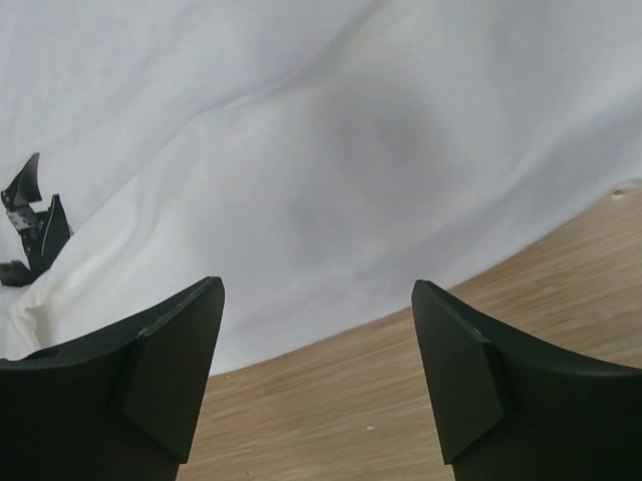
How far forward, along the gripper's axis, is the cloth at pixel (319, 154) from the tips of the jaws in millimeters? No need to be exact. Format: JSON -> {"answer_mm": 87}
